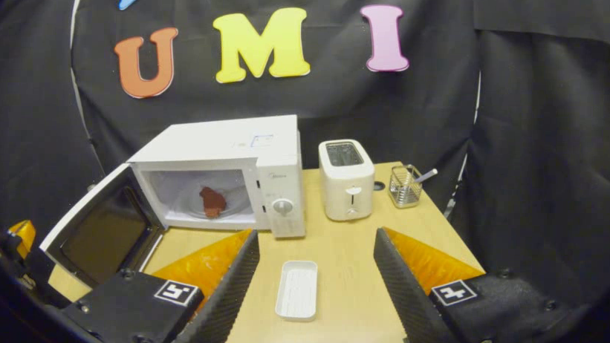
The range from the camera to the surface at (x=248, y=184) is 49.1 centimeters.
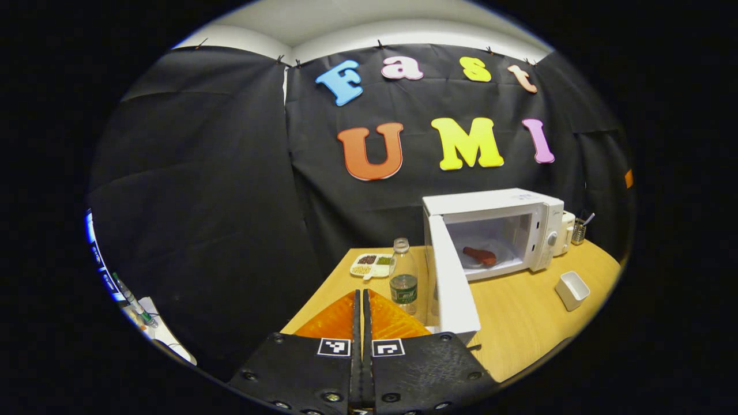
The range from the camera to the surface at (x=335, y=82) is 73.1 centimeters.
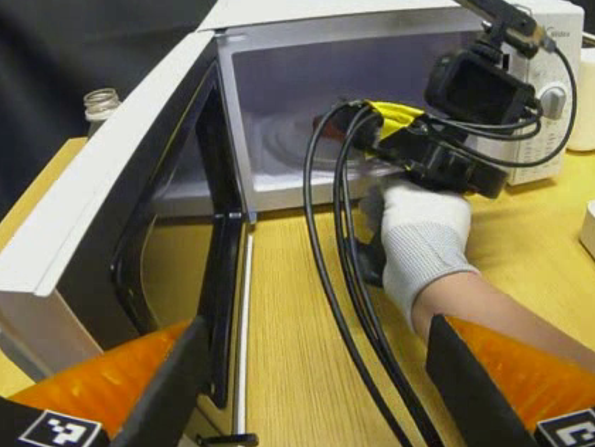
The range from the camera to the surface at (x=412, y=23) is 35.7 centimeters.
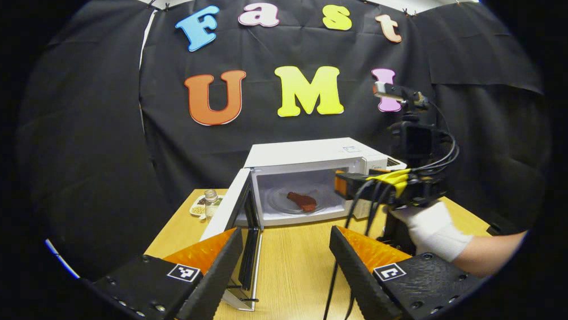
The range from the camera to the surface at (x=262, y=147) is 61.0 centimeters.
